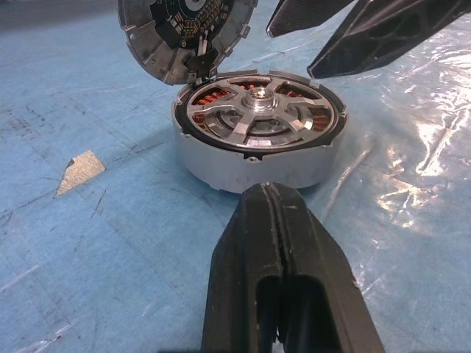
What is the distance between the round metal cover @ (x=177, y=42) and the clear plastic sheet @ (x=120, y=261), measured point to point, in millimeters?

115

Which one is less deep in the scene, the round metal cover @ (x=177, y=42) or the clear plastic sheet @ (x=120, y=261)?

clear plastic sheet

